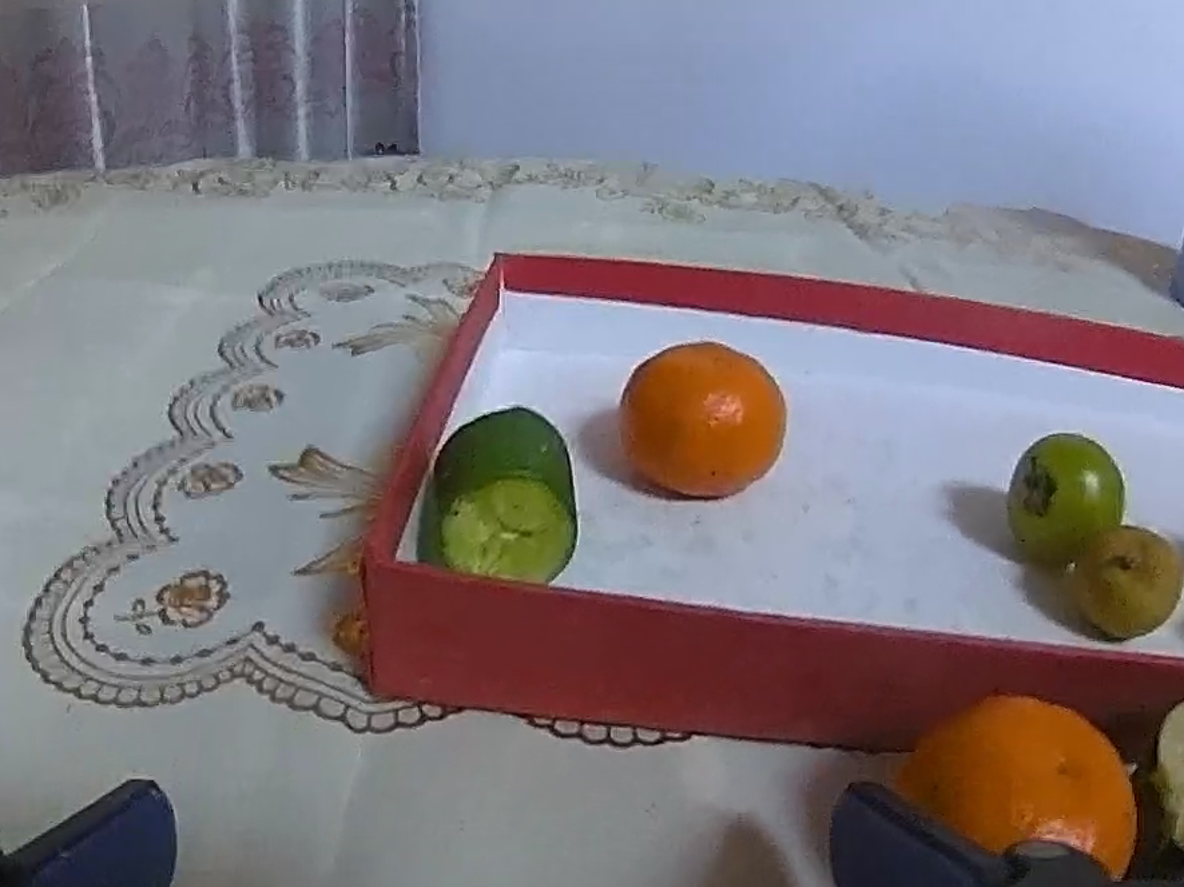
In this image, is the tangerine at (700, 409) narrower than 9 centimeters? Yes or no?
Yes.

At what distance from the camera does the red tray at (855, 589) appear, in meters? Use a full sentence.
Seen from the camera, the red tray at (855, 589) lies at a depth of 0.23 meters.

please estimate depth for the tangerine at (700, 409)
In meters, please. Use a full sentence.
The tangerine at (700, 409) appears at a camera distance of 0.25 meters.

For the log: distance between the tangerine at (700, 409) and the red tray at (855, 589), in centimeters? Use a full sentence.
Taking depth into account, the tangerine at (700, 409) and the red tray at (855, 589) are 6 centimeters apart.

